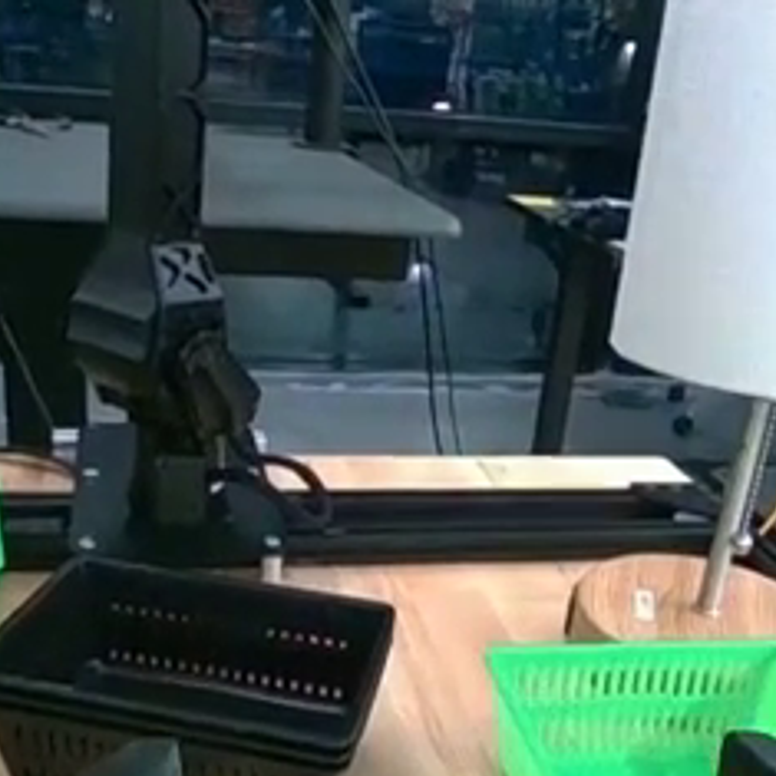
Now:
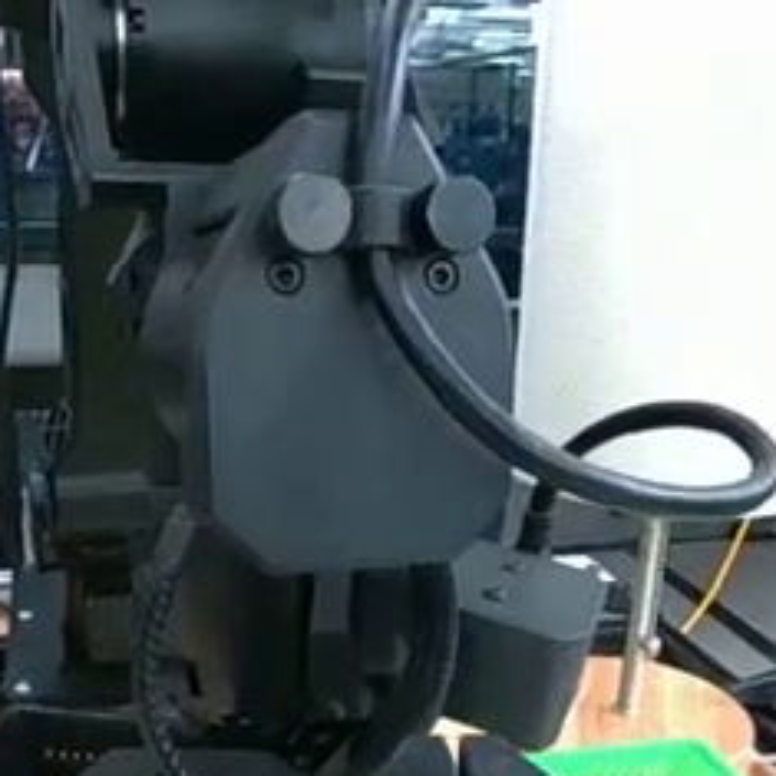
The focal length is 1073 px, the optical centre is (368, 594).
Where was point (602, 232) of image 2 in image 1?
[743, 83]
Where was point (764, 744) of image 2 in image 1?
out of view
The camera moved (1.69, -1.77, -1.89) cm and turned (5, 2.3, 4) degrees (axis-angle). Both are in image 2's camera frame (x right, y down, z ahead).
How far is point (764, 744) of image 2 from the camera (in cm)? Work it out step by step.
Match in image 1: out of view, so can't triangulate
Depth ~ 61.4 cm
